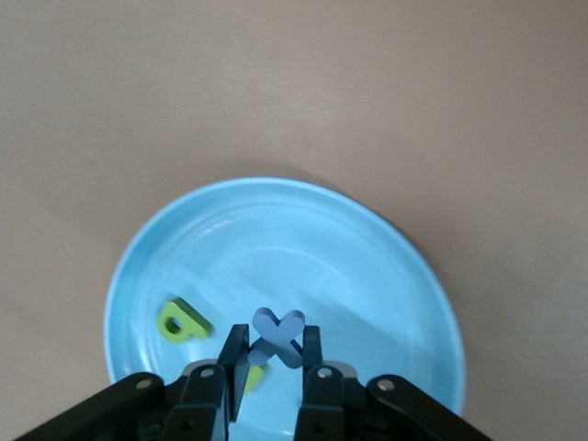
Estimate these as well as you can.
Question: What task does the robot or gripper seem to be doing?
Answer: It seems to be picking up or placing a letter-shaped piece at the plate.

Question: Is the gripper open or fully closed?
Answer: Partly open

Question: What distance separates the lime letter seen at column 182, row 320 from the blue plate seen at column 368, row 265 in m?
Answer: Looks like 0.116 m.

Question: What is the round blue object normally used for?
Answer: It is a plate, normally used for serving or holding food.

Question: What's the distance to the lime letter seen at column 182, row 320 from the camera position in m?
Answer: The lime letter seen at column 182, row 320 sits about 0.215 m away.

